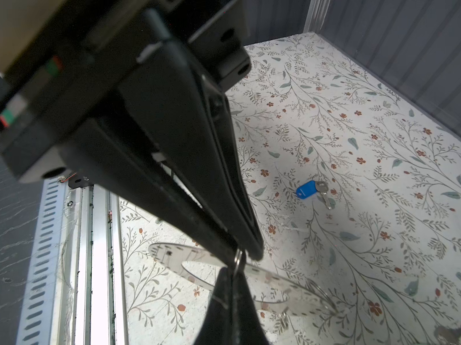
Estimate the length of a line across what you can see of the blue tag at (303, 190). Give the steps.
Actual span ≈ 4.1 cm
Opposite edges: (296, 195), (315, 185)
Span in the image = √((315 - 296)² + (195 - 185)²) = 21 px
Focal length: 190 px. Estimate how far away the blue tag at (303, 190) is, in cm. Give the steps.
Distance = focal length · actual span / span in the image = 190 · 4.1 / 21 = 37.1 cm
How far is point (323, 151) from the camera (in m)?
0.410
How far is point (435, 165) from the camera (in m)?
0.389
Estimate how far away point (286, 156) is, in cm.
40.3
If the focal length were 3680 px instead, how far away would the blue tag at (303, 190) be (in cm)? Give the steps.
Distance = focal length · actual span / span in the image = 3680 · 4.1 / 21 = 718.5 cm
